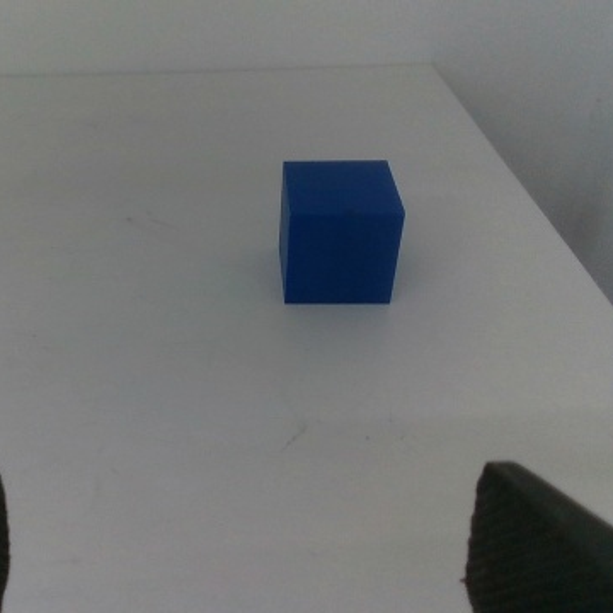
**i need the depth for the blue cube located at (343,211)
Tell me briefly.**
The depth is 342 millimeters.

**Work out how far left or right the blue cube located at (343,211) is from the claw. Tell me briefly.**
55 millimeters right or so.

